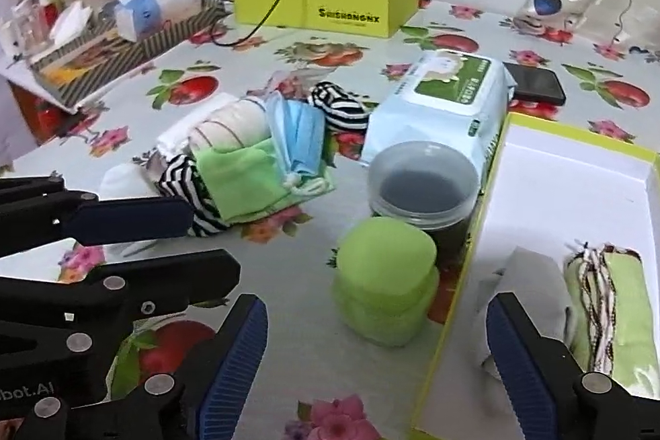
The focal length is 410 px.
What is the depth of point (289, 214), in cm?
31.2
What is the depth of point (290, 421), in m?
0.20
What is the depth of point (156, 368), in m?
0.22
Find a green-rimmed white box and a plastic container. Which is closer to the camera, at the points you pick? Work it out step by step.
Green-rimmed white box: pixel (563, 186), depth ≈ 32.7 cm
Plastic container: pixel (421, 183), depth ≈ 25.7 cm
Comparison: 25.7 < 32.7
Closer: plastic container
